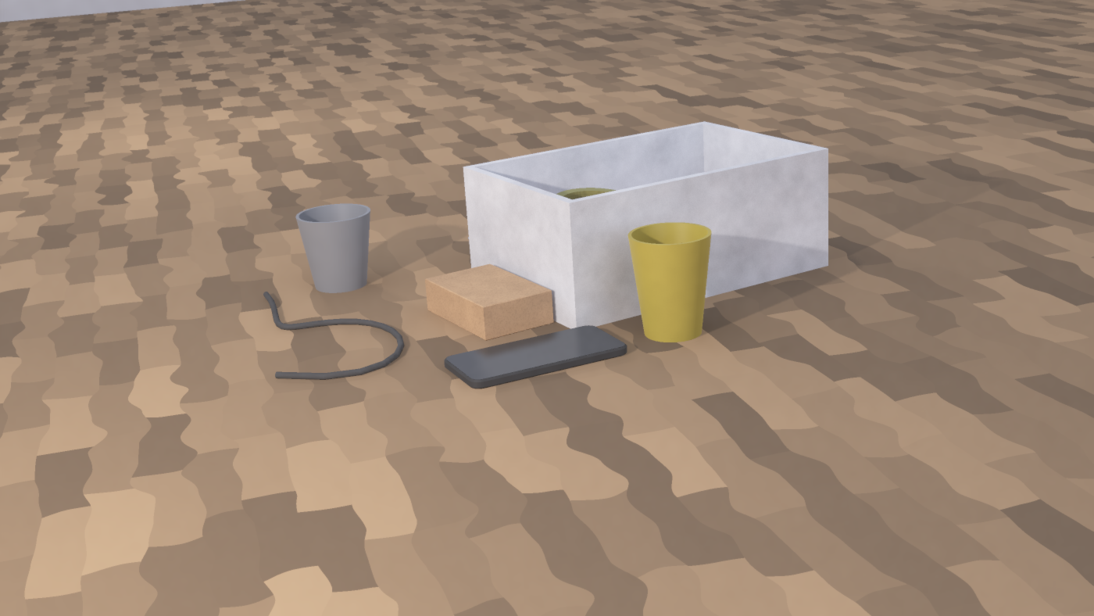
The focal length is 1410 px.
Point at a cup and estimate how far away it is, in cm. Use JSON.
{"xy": [336, 245], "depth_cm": 141.1}
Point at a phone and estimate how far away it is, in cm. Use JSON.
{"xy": [534, 356], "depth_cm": 119.9}
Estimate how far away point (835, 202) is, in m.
1.65
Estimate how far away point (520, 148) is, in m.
2.05
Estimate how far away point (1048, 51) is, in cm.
256.5
